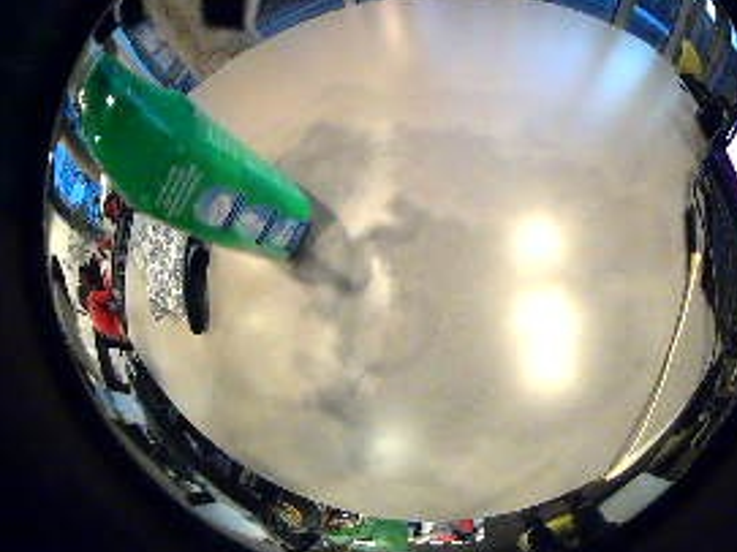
The spot at pixel [428, 346] — depth?
A) 8.6 cm
B) 14.5 cm
Answer:
B
Am I right that the spot at pixel [251, 357] is closer to the camera than the spot at pixel [433, 395], or not?
A) No
B) Yes
Answer:
A
Work out how far the spot at pixel [469, 213] is from the spot at pixel [428, 346].
A) 15.9 cm
B) 36.3 cm
C) 10.5 cm
D) 24.0 cm
Answer:
C
